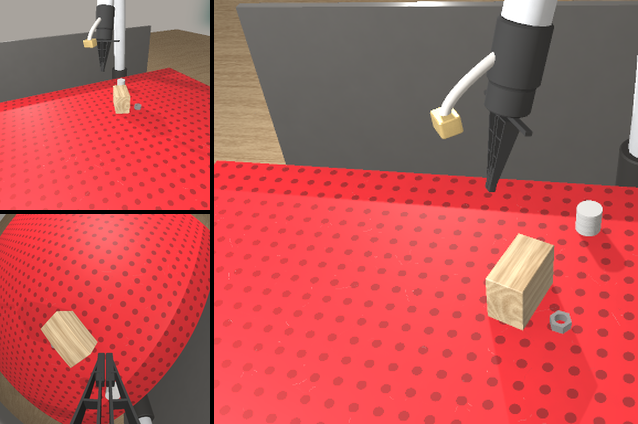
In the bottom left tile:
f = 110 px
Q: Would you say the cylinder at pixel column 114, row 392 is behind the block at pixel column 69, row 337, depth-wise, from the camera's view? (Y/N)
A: Y
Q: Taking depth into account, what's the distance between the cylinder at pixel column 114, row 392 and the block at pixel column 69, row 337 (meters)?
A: About 0.175m.
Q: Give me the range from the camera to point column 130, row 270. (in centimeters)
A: The camera is 23.1cm from point column 130, row 270.
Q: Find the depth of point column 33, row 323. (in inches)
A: About 10.5in from the camera.
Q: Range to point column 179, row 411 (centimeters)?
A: The camera is 24.4cm from point column 179, row 411.
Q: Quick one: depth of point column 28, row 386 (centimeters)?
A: Point column 28, row 386 sits about 29.8cm away.
